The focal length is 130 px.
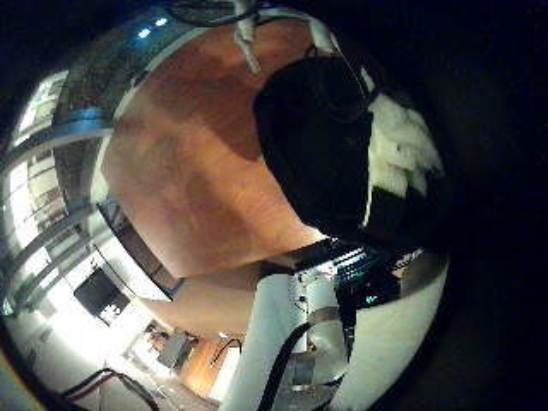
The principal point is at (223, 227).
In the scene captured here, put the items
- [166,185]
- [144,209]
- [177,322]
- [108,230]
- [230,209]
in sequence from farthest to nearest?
[177,322] → [108,230] → [144,209] → [166,185] → [230,209]

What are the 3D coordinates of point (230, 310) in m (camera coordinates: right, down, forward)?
(0.125, 1.450, 1.994)

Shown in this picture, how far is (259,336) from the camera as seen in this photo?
0.715 metres

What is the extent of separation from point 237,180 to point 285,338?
3.200 ft

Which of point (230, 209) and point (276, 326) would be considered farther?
point (276, 326)

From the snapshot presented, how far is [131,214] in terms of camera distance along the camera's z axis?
1.443 ft

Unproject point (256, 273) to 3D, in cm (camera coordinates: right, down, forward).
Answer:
(36.4, 50.4, 135.4)

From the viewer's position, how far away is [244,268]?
1.376 meters

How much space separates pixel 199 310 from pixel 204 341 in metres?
2.739

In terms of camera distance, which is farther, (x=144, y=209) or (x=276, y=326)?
(x=276, y=326)

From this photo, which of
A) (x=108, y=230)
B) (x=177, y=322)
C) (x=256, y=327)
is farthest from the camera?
(x=177, y=322)

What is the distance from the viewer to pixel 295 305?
802 millimetres

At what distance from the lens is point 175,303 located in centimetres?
269.5

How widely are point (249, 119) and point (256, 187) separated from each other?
136mm

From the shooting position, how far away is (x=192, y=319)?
9.492 feet

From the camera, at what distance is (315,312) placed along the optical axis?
10.26 inches

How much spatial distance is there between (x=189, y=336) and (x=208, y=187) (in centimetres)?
604.6

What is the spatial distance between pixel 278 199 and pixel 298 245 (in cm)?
12.6

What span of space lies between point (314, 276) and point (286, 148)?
386 millimetres

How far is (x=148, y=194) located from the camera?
0.357m

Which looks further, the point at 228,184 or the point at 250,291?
the point at 250,291

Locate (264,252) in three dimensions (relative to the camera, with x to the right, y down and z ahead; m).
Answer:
(0.107, 0.064, 0.319)

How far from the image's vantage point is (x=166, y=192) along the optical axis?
1.081 feet
